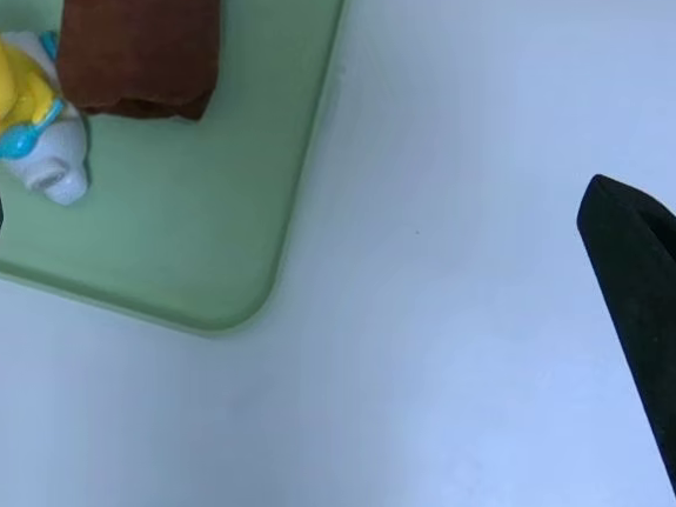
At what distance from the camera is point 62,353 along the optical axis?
381mm

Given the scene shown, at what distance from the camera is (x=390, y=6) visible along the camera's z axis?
0.374 meters

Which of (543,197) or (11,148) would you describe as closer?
(11,148)

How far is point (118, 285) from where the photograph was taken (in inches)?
14.86

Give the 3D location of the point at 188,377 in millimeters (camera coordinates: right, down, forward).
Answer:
(-74, 61, 373)

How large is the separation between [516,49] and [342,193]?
10.3 cm

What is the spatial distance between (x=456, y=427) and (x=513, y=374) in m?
0.035

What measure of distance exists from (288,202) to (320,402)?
3.80 inches

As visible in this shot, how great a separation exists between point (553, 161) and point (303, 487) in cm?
18.9

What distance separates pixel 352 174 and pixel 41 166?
0.484 ft

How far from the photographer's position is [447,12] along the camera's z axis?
37.1 cm

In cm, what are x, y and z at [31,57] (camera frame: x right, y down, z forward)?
(-14.8, -9.5, 34.9)

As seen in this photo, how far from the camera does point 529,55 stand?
36.6 centimetres

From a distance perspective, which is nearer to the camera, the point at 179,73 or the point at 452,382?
the point at 179,73

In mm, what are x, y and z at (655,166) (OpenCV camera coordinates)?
(137, -38, 358)

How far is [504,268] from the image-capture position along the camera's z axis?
1.185 feet

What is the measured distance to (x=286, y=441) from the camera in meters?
0.367

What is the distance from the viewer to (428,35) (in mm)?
371

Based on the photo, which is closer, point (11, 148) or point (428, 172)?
point (11, 148)

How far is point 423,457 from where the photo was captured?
36.0cm

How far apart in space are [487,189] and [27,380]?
24.9 centimetres
